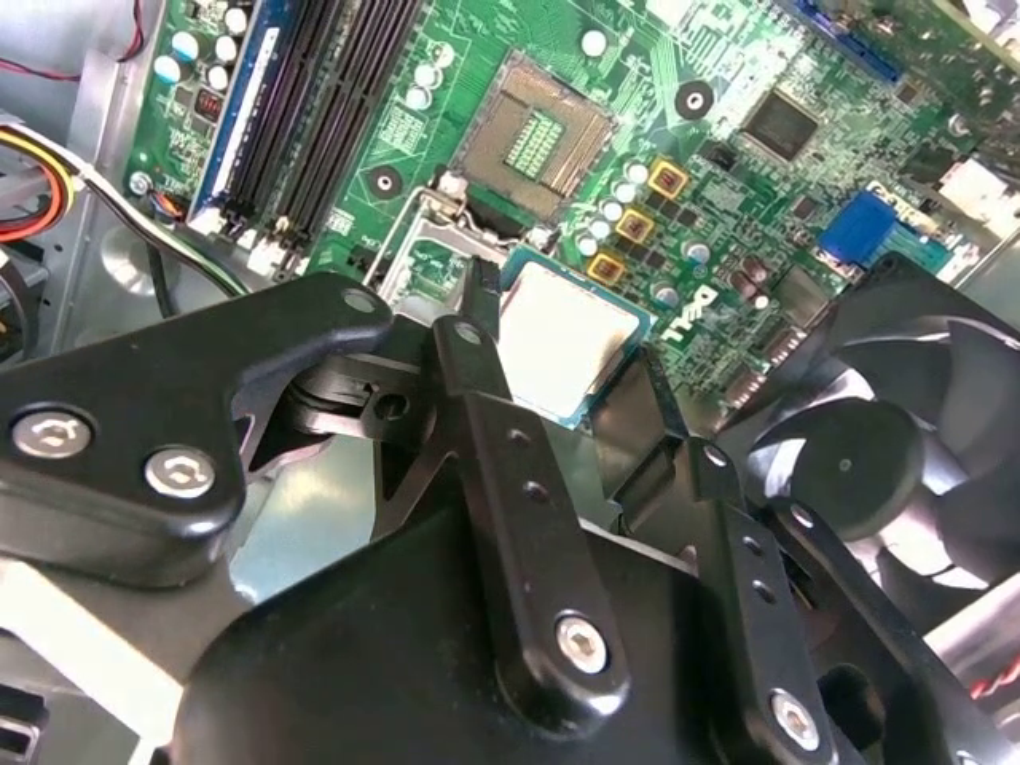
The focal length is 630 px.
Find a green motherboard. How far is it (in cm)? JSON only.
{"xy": [765, 207], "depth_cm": 22.0}
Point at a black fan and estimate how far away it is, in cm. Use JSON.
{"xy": [899, 399], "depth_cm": 15.9}
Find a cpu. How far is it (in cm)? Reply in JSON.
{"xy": [569, 340], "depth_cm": 15.0}
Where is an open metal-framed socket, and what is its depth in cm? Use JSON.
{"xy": [536, 136], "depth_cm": 20.8}
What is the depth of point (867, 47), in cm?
18.2
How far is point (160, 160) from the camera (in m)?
0.21
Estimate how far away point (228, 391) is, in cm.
7.6
